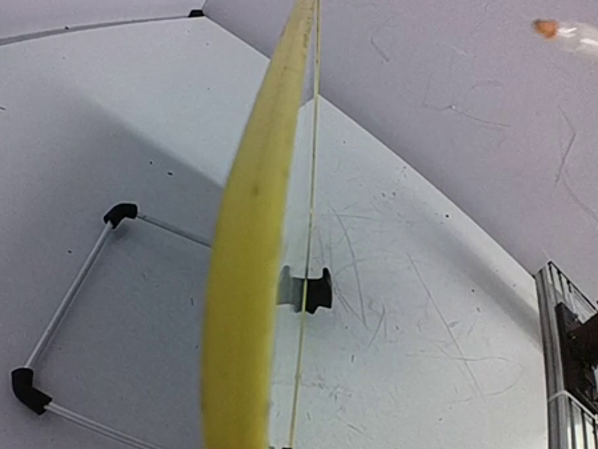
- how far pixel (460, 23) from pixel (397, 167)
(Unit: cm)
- About 25 cm.
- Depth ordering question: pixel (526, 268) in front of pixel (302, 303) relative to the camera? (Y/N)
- N.
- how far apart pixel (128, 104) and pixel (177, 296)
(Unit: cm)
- About 23 cm.
